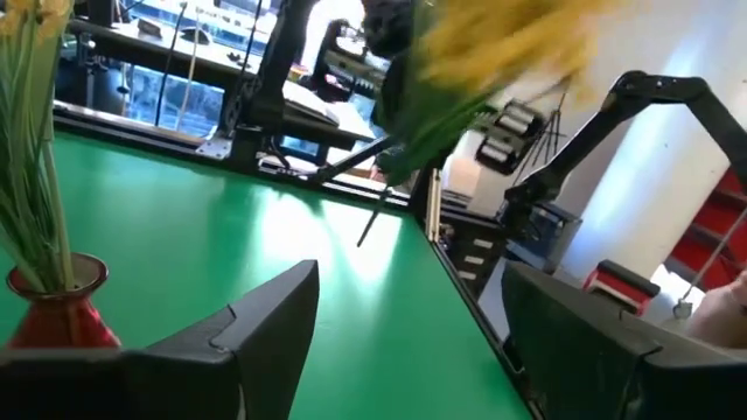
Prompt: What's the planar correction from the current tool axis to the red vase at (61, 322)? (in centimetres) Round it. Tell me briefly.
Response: It's 18cm left and 7cm down.

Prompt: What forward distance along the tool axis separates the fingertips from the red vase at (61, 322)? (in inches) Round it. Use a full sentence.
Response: In the gripper's forward direction, the gap from the tips to the red vase at (61, 322) measures 3in.

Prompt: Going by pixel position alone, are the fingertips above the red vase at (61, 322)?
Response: Yes.

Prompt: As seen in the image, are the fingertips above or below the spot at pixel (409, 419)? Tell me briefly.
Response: The fingertips appear above the spot at pixel (409, 419) in the image.

